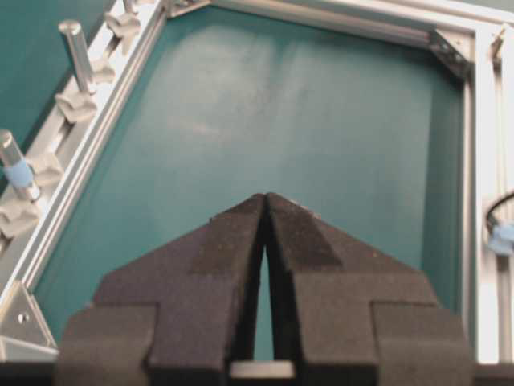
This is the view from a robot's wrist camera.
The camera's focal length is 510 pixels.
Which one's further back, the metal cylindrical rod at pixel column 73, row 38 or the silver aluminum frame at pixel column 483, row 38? The silver aluminum frame.
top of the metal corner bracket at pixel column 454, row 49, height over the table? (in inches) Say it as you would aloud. One inch.
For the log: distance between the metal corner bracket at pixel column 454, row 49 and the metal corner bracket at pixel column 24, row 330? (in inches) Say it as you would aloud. Fourteen inches.
